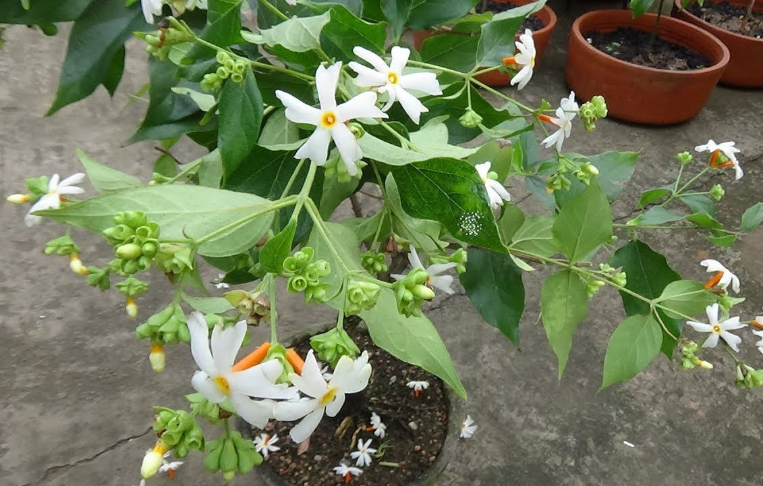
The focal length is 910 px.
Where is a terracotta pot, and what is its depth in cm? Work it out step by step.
Pixel: (641, 80)
Opposite edges: (568, 57), (717, 82)
Apparent size = sqrt((717 - 568)^2 + (82 - 57)^2) = 151 px
Physical size: about 27.7 cm
Distance from the camera = focal length * physical size / apparent size = 910 * 27.7 / 151 = 166.9 cm
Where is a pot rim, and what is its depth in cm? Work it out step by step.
Pixel: (646, 68)
Opposite edges: (570, 30), (730, 57)
Apparent size = sqrt((730 - 570)^2 + (57 - 30)^2) = 162 px
Physical size: about 30.4 cm
Distance from the camera = focal length * physical size / apparent size = 910 * 30.4 / 162 = 170.8 cm
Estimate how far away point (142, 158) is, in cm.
149.7
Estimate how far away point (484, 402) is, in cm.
121.2
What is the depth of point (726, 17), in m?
1.889
